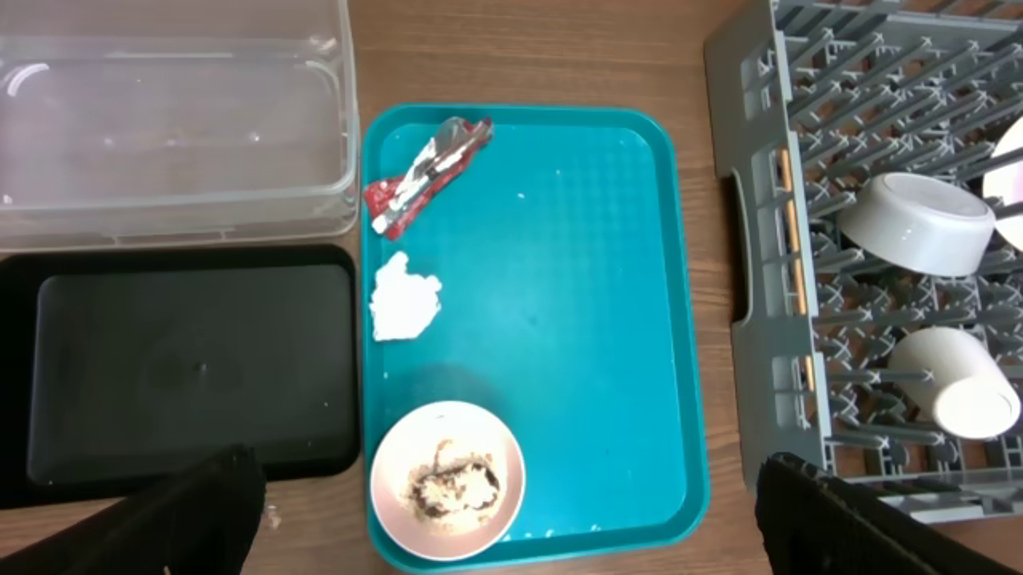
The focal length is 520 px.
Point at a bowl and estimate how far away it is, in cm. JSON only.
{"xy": [441, 424], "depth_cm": 43.3}
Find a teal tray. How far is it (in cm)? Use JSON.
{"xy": [555, 344], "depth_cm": 48.4}
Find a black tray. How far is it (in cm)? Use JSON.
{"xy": [179, 350], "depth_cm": 43.1}
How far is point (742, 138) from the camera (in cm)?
50.3
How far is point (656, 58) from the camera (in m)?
0.553
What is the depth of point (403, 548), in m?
0.396
